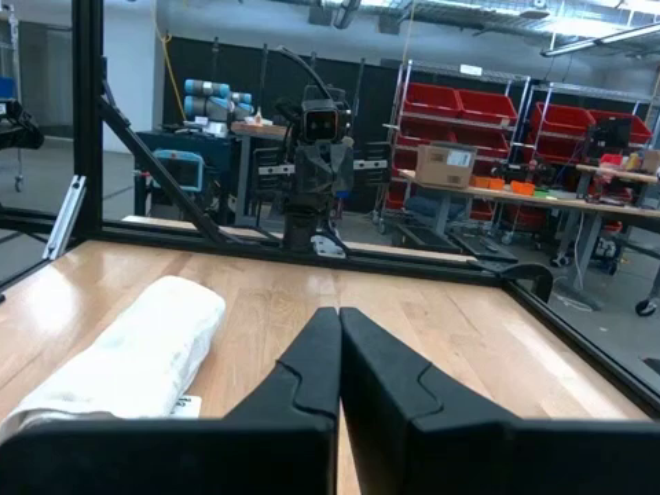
the spot at pixel (487,142)-the cardboard box at (446,164) closer to camera: the cardboard box at (446,164)
farther one between the spot at pixel (158,114) and the spot at pixel (480,360): the spot at pixel (158,114)
depth of the spot at pixel (612,50): 4.77 m
the spot at pixel (437,186) distance from viewpoint: 2.97 m
farther of the spot at pixel (352,48) and the spot at pixel (644,308): the spot at pixel (352,48)
